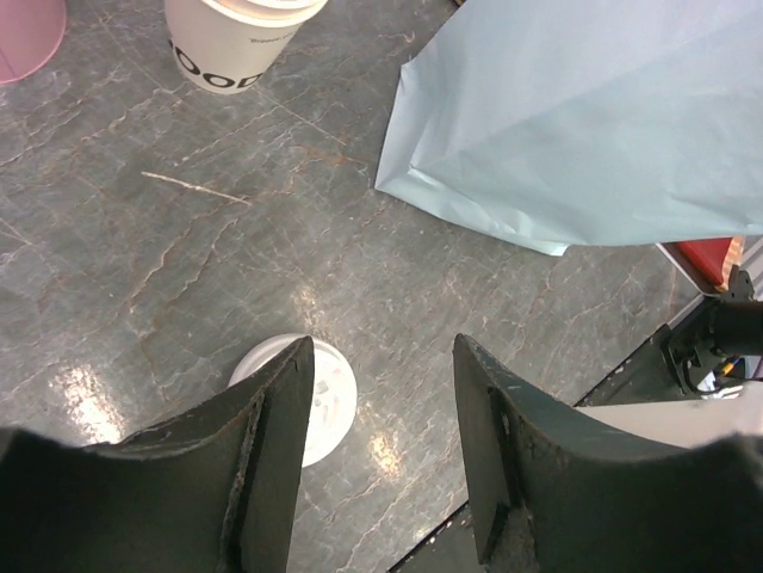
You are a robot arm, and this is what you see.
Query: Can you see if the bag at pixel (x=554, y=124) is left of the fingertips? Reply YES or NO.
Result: NO
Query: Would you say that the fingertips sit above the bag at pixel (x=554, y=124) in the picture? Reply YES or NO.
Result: NO
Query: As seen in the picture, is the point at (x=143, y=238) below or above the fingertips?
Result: above
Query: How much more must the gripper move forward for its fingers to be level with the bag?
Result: 12.5 cm
